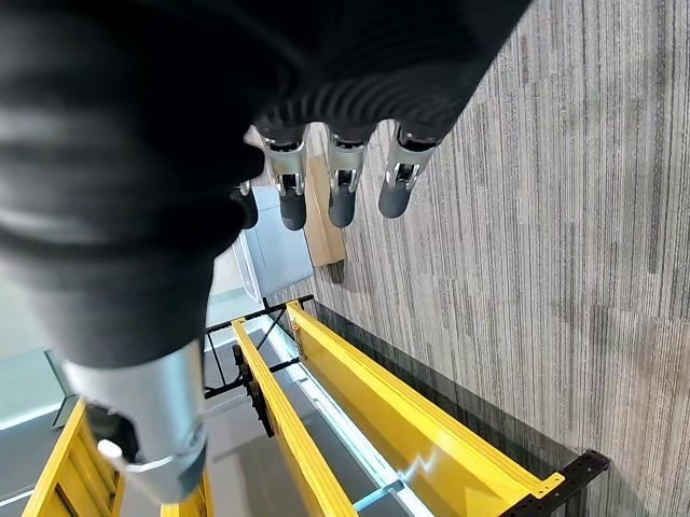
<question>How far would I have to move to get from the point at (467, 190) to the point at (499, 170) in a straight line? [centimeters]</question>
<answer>About 9.1 centimeters</answer>
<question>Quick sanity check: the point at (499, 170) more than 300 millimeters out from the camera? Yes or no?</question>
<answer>Yes</answer>
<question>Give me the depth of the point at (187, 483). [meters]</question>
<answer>About 0.078 meters</answer>
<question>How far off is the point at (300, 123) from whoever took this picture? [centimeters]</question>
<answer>About 8.4 centimeters</answer>
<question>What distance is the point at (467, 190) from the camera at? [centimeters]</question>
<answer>About 75.5 centimeters</answer>
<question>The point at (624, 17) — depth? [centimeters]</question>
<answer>About 42.5 centimeters</answer>
